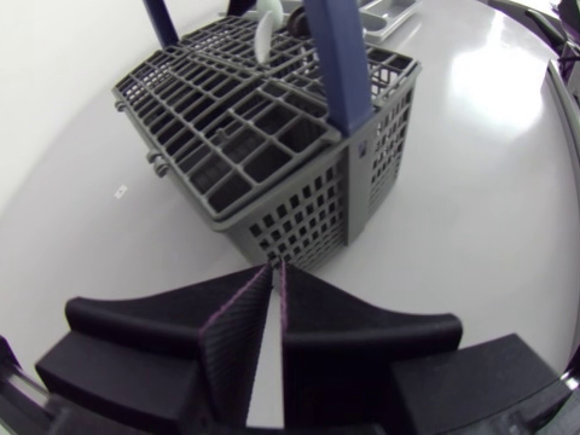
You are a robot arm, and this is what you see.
What's the depth of the grey cutlery basket located at (279, 181) in this frame? -> 113 millimetres from the camera.
How much depth separates the spot at pixel (483, 134) from the spot at pixel (405, 12)? -> The spot at pixel (405, 12) sits 124 millimetres further back.
I'm trying to figure out if the spot at pixel (58, 203) or the spot at pixel (468, 24) is closer to the camera. Which? -> The closer one is the spot at pixel (58, 203).
